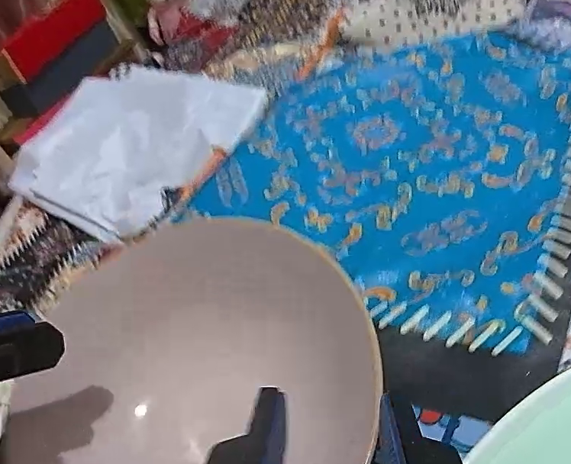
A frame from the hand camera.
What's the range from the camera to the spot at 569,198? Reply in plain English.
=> From where the picture was taken, the spot at 569,198 is about 203 mm away.
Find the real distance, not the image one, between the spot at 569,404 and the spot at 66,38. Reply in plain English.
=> The Euclidean distance from the spot at 569,404 to the spot at 66,38 measures 1063 mm.
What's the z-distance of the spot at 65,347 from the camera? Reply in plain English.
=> Seen from the camera, the spot at 65,347 lies at a depth of 177 mm.
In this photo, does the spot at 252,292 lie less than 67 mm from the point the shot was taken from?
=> nope
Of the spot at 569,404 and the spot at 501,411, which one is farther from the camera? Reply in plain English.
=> Between the spot at 501,411 and the spot at 569,404, the more distant from the lens is the spot at 501,411.
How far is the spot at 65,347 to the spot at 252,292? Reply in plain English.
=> The Euclidean distance from the spot at 65,347 to the spot at 252,292 measures 87 mm.
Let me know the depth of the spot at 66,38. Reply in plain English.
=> Measured from the camera, the spot at 66,38 is 883 mm away.
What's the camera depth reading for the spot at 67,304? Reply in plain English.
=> The estimated depth of the spot at 67,304 from the camera is 170 mm.
